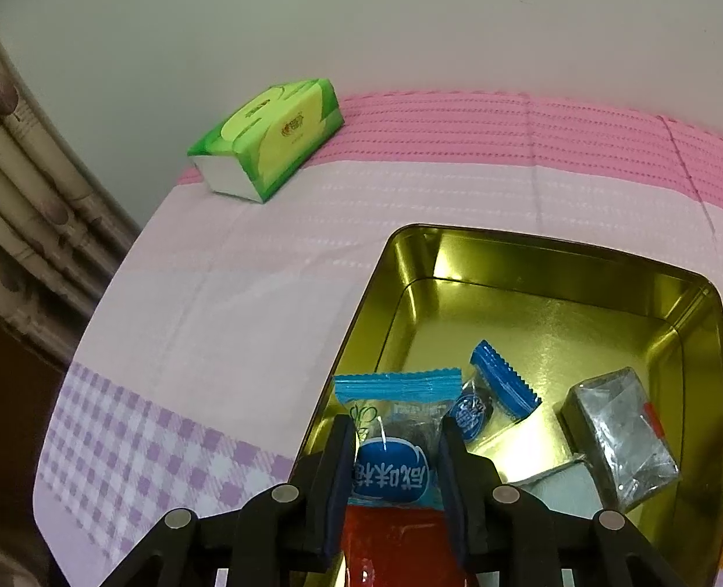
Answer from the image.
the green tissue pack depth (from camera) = 292mm
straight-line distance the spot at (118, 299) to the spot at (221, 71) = 337mm
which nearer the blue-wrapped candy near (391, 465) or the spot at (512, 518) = the spot at (512, 518)
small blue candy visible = yes
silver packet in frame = yes
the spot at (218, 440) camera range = 193mm
